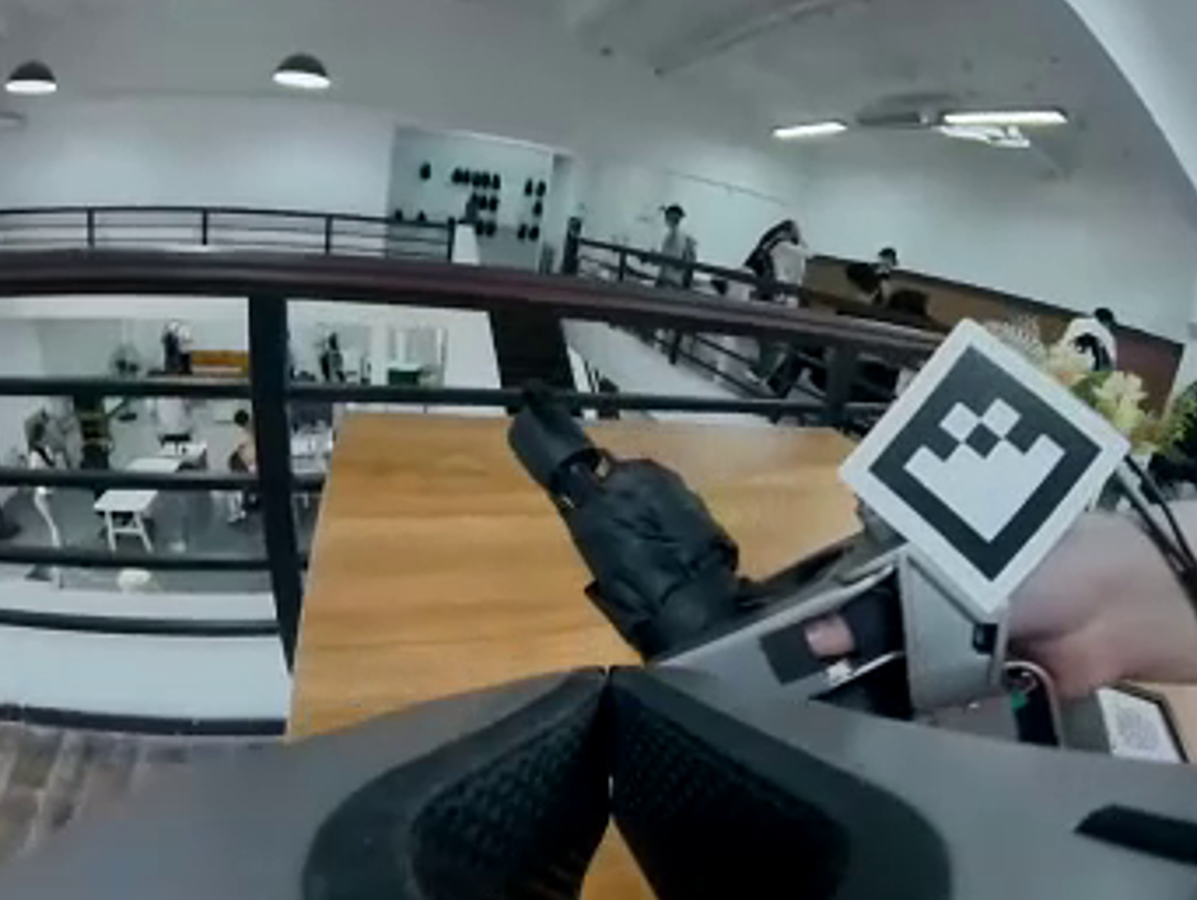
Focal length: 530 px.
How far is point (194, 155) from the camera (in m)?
5.029
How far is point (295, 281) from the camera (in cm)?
80.0
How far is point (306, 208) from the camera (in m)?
5.874
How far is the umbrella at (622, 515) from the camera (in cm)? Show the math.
Real size ~ 6.6 cm
Edge pixels: (580, 548), (678, 474)
Size in the image = sqrt((678 - 580)**2 + (548 - 474)**2) = 123 px
Distance = focal length * real size / size in the image = 530 * 6.6 / 123 = 28.4 cm
